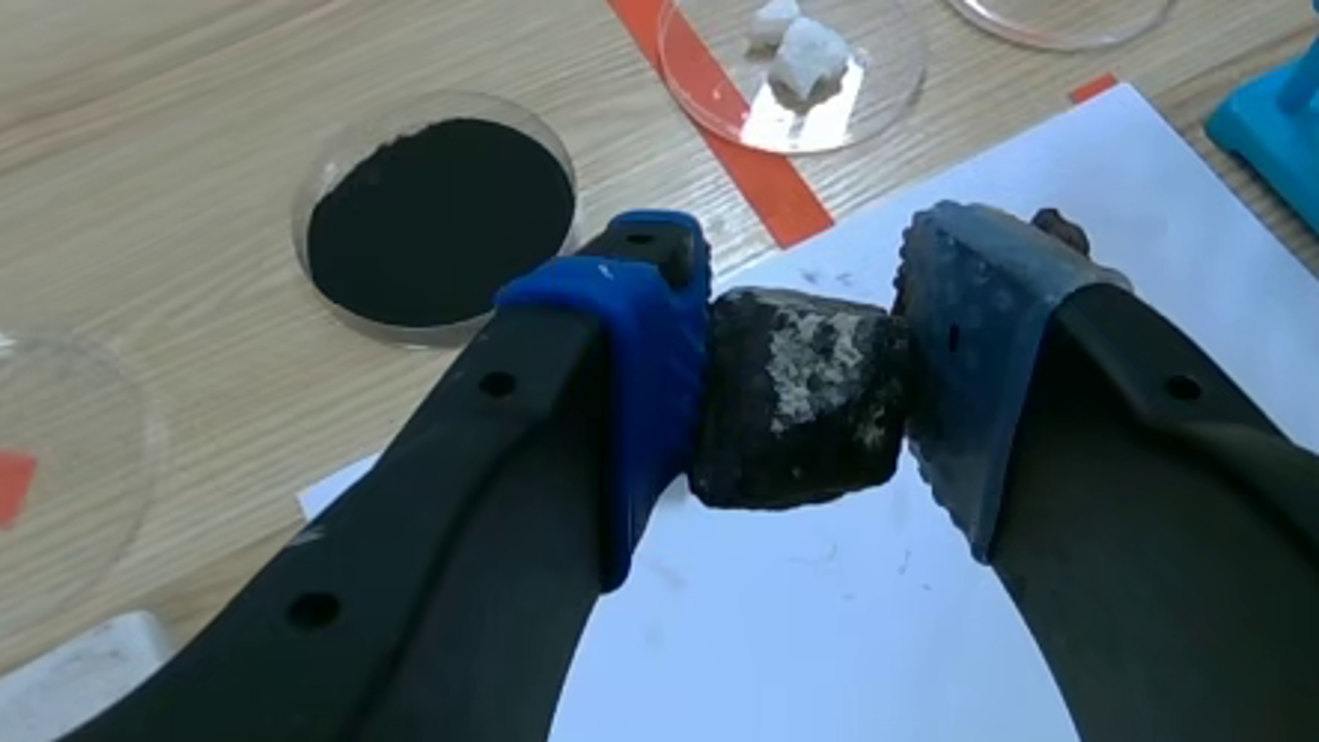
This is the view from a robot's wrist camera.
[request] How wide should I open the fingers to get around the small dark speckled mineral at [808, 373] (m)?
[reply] 0.022 m
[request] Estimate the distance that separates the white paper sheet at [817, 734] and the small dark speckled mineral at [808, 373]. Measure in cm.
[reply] 19.0 cm
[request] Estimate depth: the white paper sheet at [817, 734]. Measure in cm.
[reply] 28.7 cm
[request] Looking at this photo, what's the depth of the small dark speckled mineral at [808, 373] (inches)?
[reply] 5.0 in
